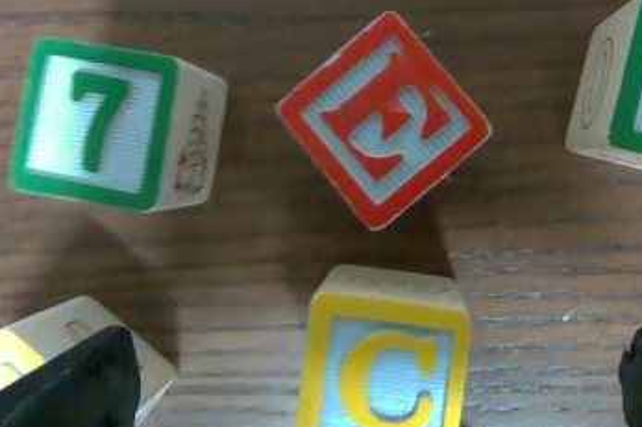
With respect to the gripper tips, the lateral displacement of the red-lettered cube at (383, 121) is 0.003m right.
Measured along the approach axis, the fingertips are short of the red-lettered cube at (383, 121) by 0.030m.
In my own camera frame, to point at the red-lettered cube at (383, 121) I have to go up.
